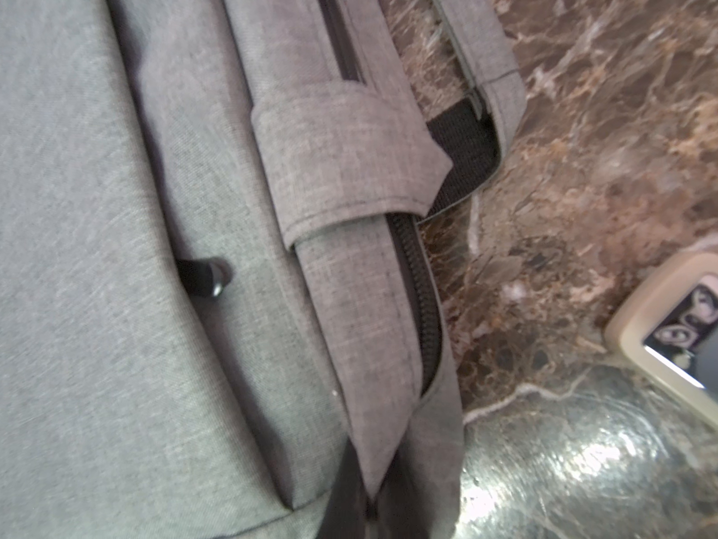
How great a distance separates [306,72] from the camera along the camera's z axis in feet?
0.27

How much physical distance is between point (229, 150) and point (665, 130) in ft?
0.47

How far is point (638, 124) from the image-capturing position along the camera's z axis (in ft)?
0.34

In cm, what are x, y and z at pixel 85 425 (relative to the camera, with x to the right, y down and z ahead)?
(-9.3, 5.0, 10.5)

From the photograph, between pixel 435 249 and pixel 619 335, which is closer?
pixel 619 335

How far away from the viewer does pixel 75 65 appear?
112 millimetres

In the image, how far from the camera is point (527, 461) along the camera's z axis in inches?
4.61

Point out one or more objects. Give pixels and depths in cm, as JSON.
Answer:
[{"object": "grey fabric laptop bag", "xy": [56, 234], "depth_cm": 11.3}]

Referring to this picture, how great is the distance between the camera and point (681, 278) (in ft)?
0.30

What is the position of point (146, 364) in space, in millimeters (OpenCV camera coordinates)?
(-64, 27, 93)

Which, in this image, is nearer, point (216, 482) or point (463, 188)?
point (216, 482)

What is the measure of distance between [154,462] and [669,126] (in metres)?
0.20

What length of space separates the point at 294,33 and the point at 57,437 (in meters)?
0.15

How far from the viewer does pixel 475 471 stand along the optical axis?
0.408 feet

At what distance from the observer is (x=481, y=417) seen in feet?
0.41

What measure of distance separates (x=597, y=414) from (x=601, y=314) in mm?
34

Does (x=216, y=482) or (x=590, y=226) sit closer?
(x=216, y=482)

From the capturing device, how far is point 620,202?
107 millimetres
